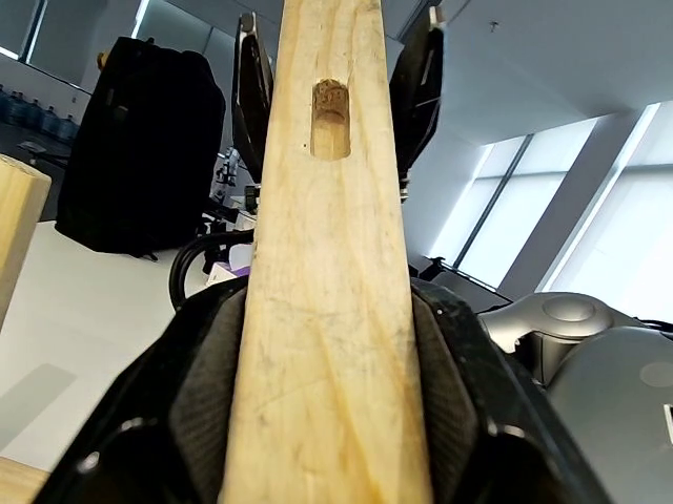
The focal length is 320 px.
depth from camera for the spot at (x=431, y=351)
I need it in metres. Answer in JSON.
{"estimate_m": 0.07}

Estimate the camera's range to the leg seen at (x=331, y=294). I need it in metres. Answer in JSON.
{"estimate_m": 0.08}

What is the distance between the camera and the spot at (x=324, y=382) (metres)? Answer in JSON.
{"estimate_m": 0.07}

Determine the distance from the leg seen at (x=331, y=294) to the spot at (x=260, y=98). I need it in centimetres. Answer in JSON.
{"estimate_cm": 8}

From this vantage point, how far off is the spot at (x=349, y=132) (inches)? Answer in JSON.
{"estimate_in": 4}

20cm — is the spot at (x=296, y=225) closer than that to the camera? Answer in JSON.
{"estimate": true}

